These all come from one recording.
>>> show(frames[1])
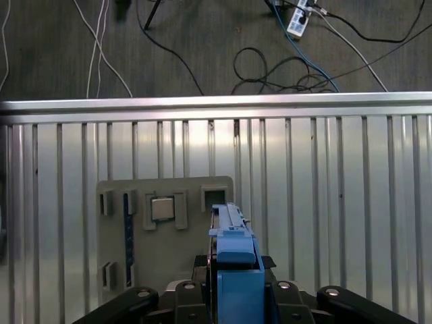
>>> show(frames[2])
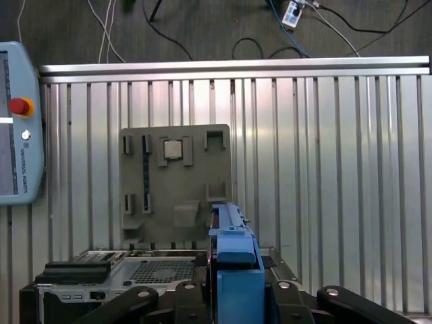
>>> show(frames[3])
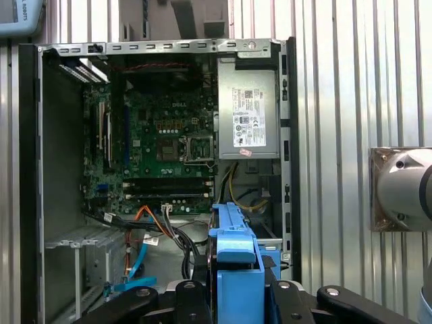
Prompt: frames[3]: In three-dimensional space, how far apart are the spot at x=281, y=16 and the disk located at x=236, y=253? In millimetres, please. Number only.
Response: 530

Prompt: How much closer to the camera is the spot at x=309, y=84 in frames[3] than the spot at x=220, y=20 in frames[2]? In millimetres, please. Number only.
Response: 851

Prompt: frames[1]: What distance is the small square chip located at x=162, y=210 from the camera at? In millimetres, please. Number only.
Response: 399

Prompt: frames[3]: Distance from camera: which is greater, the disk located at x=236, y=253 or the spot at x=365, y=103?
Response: spot at x=365, y=103

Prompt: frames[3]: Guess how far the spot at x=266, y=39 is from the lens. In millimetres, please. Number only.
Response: 343

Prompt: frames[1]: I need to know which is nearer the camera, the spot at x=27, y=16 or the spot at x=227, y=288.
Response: spot at x=227, y=288

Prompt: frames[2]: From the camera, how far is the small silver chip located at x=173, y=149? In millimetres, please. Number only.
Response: 498

